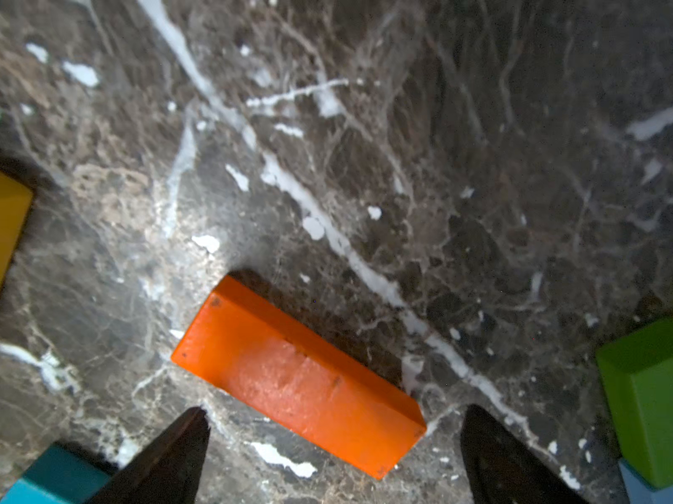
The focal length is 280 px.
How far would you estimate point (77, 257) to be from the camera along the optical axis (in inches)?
3.68

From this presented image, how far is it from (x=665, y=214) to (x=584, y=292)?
35mm

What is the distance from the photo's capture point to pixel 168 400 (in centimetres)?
11.0

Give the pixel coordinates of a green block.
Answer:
(667, 402)

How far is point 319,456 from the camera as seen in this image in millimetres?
122

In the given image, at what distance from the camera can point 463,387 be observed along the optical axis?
0.380ft

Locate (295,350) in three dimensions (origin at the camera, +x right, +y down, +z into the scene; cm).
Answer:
(-1.4, 3.0, 9.3)

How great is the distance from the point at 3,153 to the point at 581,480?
0.835 feet

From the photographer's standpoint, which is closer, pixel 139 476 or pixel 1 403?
pixel 139 476

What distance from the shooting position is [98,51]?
0.079 metres

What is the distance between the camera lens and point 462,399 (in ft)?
0.386

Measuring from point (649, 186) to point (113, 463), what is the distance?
0.228 metres

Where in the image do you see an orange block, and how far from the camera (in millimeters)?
(301, 379), 95 millimeters

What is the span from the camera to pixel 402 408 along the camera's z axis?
0.341 ft

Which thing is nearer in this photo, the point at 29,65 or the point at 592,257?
the point at 29,65

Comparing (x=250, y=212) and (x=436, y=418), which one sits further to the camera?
(x=436, y=418)

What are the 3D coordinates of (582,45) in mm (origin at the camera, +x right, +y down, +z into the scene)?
(73, -57, 86)

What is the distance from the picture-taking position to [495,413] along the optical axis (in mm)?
120

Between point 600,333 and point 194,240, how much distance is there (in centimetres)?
15.6
